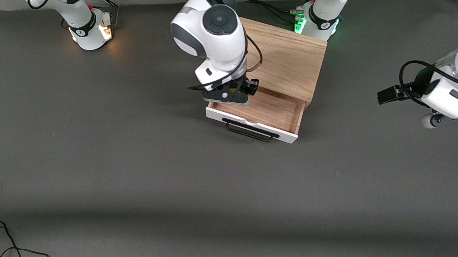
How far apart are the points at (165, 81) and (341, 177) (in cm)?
80.3
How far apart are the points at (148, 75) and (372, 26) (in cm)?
105.0
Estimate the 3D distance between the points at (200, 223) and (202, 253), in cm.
10.0
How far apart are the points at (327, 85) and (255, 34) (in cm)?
40.3
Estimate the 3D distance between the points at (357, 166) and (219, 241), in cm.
59.2
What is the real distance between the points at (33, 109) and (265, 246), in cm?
108.6
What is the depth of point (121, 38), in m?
1.285
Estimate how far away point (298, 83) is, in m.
0.925
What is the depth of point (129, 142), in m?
1.103
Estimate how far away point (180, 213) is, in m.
0.999
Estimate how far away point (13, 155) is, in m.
1.104
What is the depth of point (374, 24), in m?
1.252
